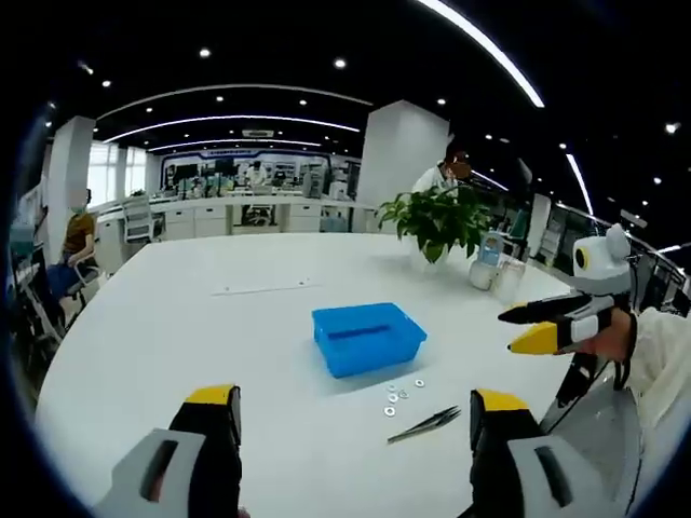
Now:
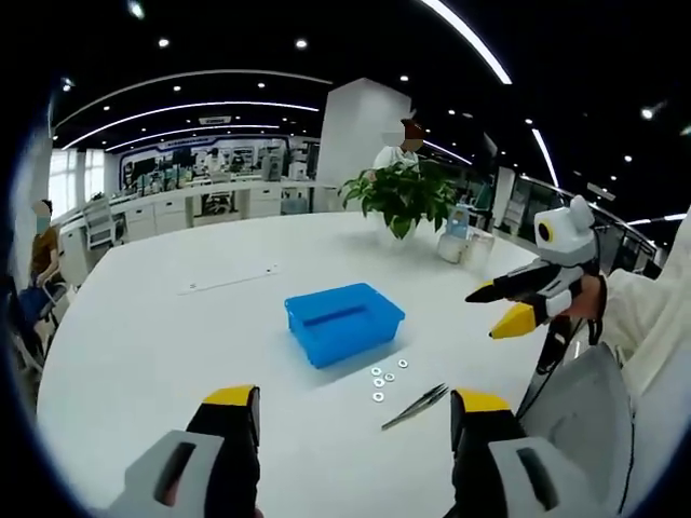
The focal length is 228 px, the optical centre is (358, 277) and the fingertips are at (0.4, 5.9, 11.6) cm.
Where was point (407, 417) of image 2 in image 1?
[415, 434]
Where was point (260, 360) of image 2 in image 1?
[282, 368]
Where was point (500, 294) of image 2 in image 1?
[531, 318]
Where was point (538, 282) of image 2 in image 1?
[568, 307]
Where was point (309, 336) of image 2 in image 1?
[331, 347]
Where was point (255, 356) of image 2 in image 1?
[277, 363]
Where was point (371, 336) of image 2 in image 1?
[392, 354]
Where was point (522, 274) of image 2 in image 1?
[555, 301]
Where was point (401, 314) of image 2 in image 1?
[423, 335]
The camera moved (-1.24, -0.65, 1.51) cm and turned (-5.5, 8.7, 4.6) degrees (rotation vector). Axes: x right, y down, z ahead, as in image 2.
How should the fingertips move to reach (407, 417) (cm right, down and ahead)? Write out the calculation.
In image 1: (415, 434)
Lens distortion: too large to triangulate
Depth by eye ≈ 25.1 cm
Right of the camera ≈ 6.3 cm
Down from the camera ≈ 18.1 cm
From the fingertips = (right, down, depth) - fingertips = (6.3, 18.1, 25.1) - (0.4, 5.9, 11.6) = (5.9, 12.2, 13.5) cm
Would the fingertips close on that exact spot? no
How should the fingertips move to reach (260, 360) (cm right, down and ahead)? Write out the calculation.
In image 1: (282, 368)
Lens distortion: too large to triangulate
Depth by eye ≈ 30.2 cm
Right of the camera ≈ -14.5 cm
Down from the camera ≈ 12.4 cm
From the fingertips = (right, down, depth) - fingertips = (-14.5, 12.4, 30.2) - (0.4, 5.9, 11.6) = (-14.9, 6.5, 18.6) cm
Would the fingertips close on that exact spot? no
